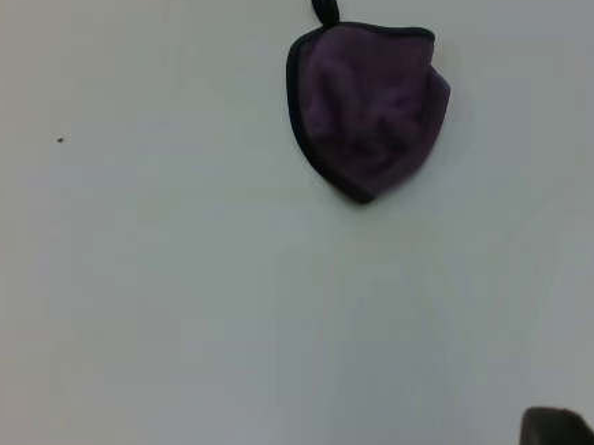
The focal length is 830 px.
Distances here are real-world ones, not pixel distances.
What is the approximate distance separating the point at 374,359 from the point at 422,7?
1.013ft

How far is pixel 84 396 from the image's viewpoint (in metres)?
0.486

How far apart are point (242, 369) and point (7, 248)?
17.3cm

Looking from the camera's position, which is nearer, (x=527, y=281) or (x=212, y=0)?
(x=527, y=281)

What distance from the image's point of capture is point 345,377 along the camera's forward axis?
499 millimetres

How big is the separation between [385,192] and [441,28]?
167 millimetres

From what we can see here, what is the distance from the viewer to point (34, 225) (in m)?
0.547

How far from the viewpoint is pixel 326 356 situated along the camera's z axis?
0.505 meters

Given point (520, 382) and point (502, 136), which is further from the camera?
point (502, 136)

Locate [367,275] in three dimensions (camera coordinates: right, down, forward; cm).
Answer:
(4.6, 3.5, 53.7)

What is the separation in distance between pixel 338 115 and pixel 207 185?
0.348 ft

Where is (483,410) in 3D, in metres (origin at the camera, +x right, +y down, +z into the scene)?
(0.111, 0.111, 0.492)

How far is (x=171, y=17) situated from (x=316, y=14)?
113 mm

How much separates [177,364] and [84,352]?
56mm

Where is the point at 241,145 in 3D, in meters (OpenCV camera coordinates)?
(-0.039, -0.054, 0.589)

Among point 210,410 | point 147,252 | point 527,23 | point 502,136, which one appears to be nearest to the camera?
point 210,410

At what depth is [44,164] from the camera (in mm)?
573

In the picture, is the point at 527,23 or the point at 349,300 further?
the point at 527,23

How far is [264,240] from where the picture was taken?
548 mm

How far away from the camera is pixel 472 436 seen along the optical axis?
483mm

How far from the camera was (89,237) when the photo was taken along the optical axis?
54.4 cm

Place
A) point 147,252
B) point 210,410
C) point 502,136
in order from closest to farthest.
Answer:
point 210,410 → point 147,252 → point 502,136

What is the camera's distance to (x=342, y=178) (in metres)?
0.564
